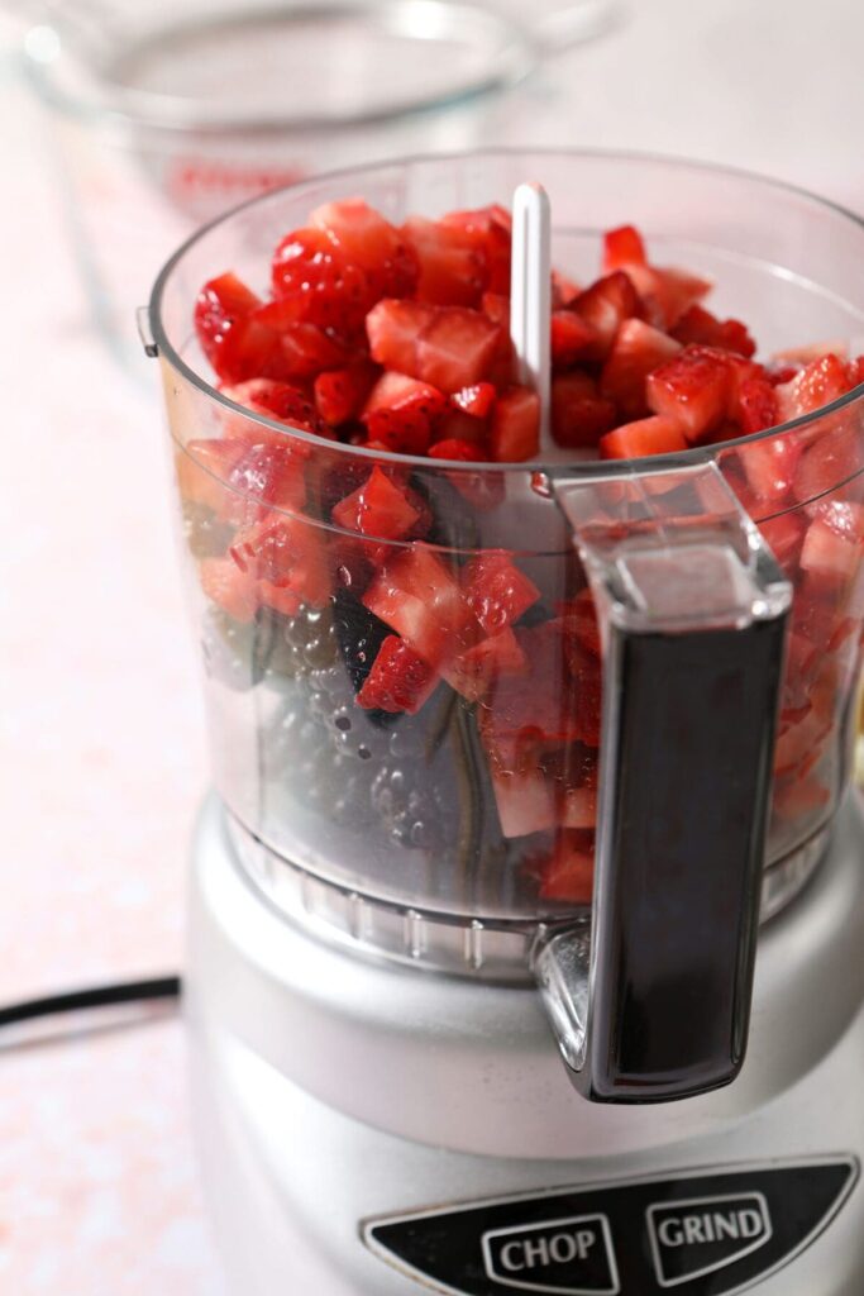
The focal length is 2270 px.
The depth of the dark plastic handle at (x=669, y=789) is 32.4 cm.
The diced strawberry at (x=423, y=604) appears at a camera distance of 35.8 cm.
The camera depth at the spot at pixel (x=103, y=1030) is 52.3 cm.
Weighing the spot at pixel (x=729, y=628) against the grind button at (x=705, y=1234) for camera distance, the nearer is the spot at pixel (x=729, y=628).
The camera sees the spot at pixel (x=518, y=372) at a depth of 39.8 cm.
The 3D distance between the spot at pixel (x=103, y=1030) and the diced strawberry at (x=423, y=604) comes to 20.4 cm.
